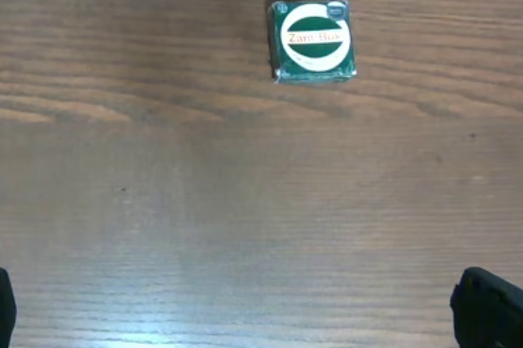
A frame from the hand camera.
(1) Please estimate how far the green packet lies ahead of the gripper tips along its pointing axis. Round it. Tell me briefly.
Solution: That'd be 29 cm.
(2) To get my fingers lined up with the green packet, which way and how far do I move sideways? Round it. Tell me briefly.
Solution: Estimate: 7 cm to the right.
